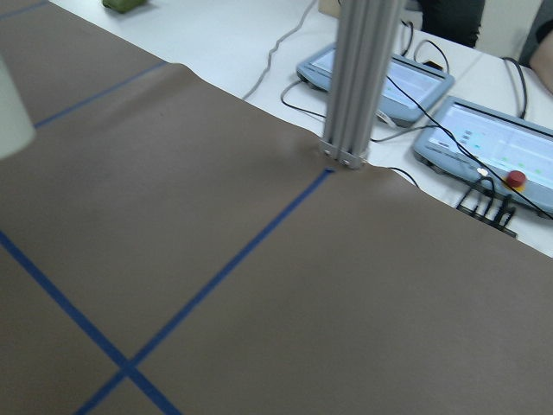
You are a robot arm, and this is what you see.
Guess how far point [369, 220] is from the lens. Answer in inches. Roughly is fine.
~20 inches
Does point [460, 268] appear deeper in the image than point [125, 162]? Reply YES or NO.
NO
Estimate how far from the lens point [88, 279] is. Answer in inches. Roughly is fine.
~17 inches
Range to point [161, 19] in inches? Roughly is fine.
~44 inches
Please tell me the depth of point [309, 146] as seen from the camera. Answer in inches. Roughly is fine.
~24 inches
